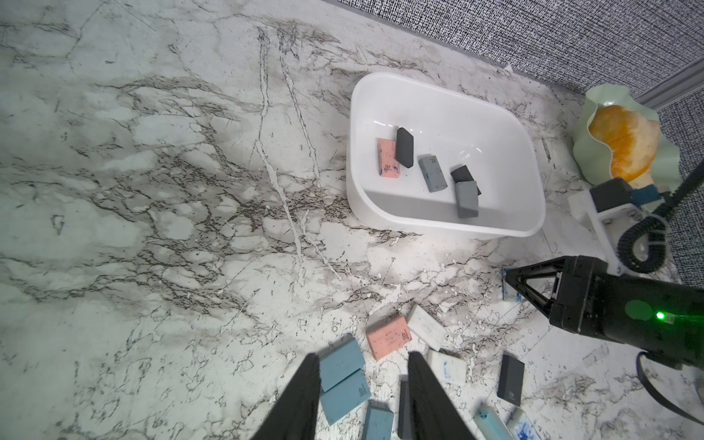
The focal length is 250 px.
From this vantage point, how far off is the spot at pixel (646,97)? The spot at pixel (646,97) sits about 55 cm away.
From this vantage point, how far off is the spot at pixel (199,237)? The spot at pixel (199,237) sits about 22 cm away.
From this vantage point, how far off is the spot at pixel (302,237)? The spot at pixel (302,237) sits about 25 cm away.
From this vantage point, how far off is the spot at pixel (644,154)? The spot at pixel (644,154) sits about 38 cm away.
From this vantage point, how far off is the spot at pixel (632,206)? The spot at pixel (632,206) sits about 22 cm away.
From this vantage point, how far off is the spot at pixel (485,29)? The spot at pixel (485,29) sits about 42 cm away.
